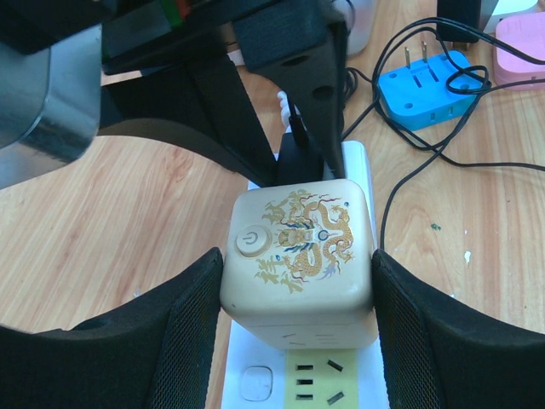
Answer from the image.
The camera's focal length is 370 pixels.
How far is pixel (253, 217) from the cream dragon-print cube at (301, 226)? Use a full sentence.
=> The distance from pixel (253, 217) to the cream dragon-print cube at (301, 226) is 2.2 centimeters.
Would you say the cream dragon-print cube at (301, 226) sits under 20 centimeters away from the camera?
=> yes
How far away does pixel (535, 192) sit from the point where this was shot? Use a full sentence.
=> Measured from the camera, pixel (535, 192) is 20.5 centimeters away.
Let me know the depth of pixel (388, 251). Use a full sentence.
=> From where the picture was taken, pixel (388, 251) is about 21.8 centimeters away.
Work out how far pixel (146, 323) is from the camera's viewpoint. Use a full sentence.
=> In camera coordinates, pixel (146, 323) has a depth of 7.5 centimeters.
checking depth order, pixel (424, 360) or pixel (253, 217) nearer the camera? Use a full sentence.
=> Between pixel (424, 360) and pixel (253, 217), the one closer to the camera is pixel (424, 360).
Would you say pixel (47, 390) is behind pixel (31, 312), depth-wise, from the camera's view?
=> no
